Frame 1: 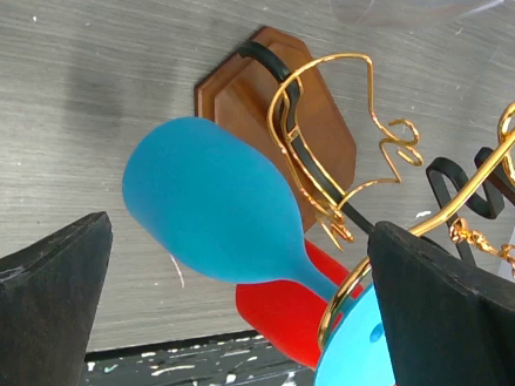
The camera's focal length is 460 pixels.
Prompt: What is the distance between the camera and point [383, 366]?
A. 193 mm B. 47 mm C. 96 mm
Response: A.

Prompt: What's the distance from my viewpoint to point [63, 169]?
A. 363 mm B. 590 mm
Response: A.

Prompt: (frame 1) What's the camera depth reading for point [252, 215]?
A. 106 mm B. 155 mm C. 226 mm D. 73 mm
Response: C.

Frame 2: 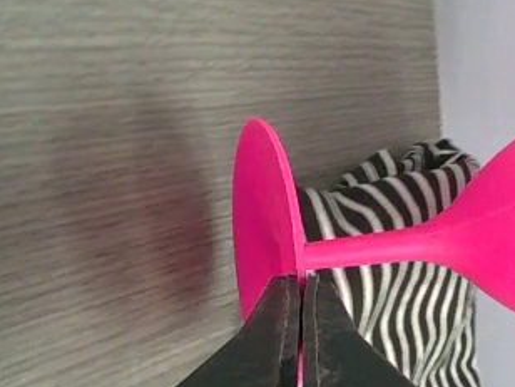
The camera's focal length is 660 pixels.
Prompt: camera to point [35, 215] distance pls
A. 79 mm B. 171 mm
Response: B.

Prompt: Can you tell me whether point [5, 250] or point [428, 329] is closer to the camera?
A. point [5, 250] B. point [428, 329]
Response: A.

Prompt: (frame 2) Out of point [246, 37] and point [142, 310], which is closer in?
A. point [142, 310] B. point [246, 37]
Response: A.

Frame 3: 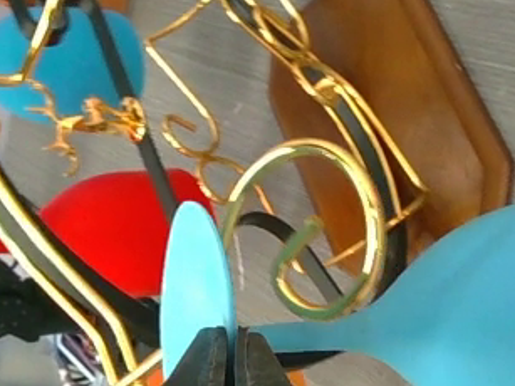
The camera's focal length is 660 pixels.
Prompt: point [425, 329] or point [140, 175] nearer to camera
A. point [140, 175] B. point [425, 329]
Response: B.

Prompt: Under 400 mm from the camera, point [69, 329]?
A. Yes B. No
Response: B.

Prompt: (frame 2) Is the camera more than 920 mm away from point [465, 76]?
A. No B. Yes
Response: A.

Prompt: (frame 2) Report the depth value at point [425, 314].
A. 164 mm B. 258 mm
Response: B.

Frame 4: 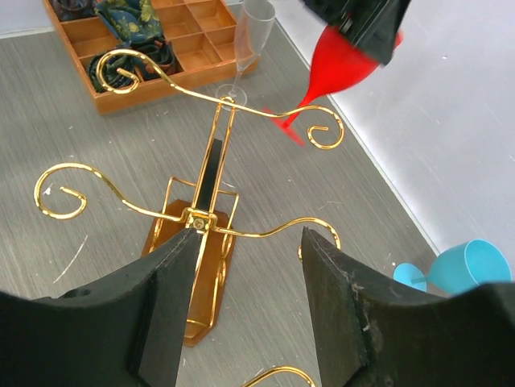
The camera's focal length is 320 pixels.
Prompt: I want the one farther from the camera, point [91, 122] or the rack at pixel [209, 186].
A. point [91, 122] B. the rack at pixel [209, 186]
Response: A.

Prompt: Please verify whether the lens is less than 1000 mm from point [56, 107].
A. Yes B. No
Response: A.

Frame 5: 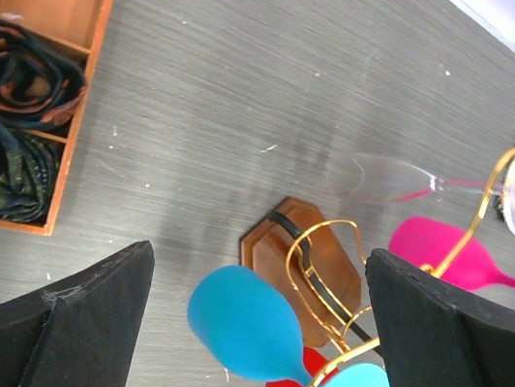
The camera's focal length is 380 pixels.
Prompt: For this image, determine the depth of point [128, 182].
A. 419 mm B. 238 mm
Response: A.

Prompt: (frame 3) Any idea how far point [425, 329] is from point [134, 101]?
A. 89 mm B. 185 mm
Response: B.

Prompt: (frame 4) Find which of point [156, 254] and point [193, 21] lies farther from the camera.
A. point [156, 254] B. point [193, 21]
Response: B.

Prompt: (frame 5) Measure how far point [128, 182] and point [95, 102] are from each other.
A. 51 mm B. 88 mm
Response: B.

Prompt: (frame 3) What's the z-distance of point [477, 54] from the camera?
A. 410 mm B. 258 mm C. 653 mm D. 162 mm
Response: A.

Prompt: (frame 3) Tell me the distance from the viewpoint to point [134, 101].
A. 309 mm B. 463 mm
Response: A.

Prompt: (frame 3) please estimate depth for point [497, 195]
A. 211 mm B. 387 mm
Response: B.

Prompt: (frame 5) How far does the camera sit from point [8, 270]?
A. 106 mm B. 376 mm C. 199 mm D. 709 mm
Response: B.

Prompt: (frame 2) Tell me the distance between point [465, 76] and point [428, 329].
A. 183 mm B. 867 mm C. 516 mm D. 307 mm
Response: A.

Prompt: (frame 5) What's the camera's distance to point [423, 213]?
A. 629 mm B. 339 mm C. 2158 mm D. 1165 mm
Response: A.

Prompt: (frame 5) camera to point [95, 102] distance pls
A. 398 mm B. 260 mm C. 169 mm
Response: A.

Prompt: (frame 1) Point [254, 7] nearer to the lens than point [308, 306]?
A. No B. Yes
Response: A.

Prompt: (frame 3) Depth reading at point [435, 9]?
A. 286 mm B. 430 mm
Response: B.

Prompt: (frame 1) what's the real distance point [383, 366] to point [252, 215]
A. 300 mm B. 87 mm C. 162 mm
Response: B.

